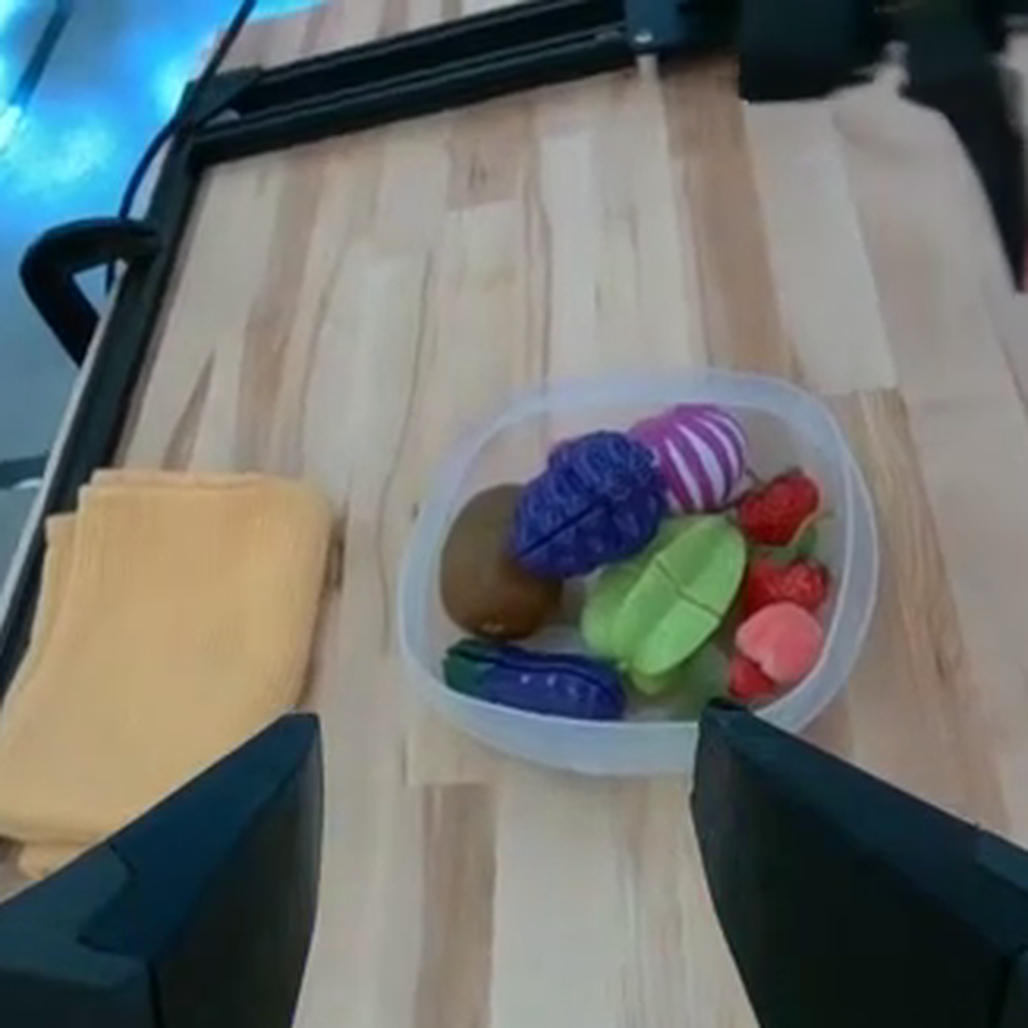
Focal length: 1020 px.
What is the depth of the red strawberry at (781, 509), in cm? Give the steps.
Real size ≈ 3.2 cm
Edge pixels: (744, 534), (815, 487)
Apparent size = √((815 - 744)² + (534 - 487)²) = 85 px
Depth = focal length · real size / apparent size = 1020 · 3.2 / 85 = 38.4 cm
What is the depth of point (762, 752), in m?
0.092
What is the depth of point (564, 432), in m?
0.488
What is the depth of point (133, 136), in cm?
259.3
